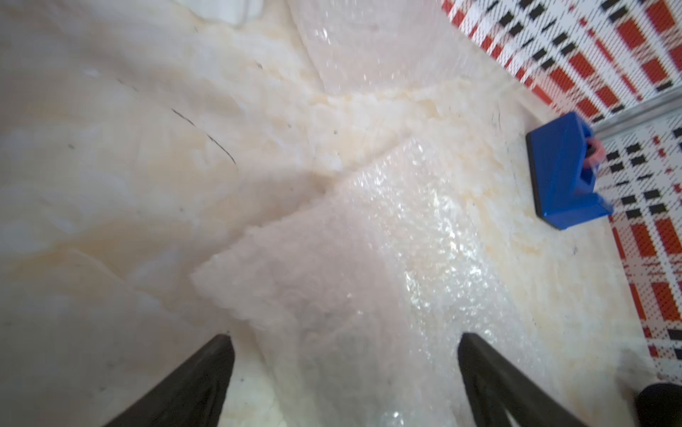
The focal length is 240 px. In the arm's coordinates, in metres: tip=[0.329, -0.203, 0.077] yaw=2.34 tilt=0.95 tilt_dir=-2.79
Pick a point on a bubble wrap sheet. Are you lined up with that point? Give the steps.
Bubble wrap sheet: pixel (361, 283)
Going straight down, the gripper lands at: (292, 333)
Error right in the picture ~ 0.050 m
Error up in the picture ~ 0.030 m
Picture right, in the arm's axes = (cos(yaw), sin(yaw)) = (cos(2.34), sin(2.34)) = (-0.696, 0.718)
Picture up, in the arm's axes = (-sin(yaw), cos(yaw)) = (-0.718, -0.696)
Move = error right * picture right + error up * picture up = 0.050 * (-0.696, 0.718) + 0.030 * (-0.718, -0.696) = (-0.056, 0.015) m
Goal = tip + move = (0.329, -0.203) + (-0.056, 0.015) = (0.273, -0.188) m
Distance to move = sqrt((-0.056)**2 + 0.015**2) = 0.058 m
Lined up (within 0.02 m)? 0.058 >= 0.02, so no
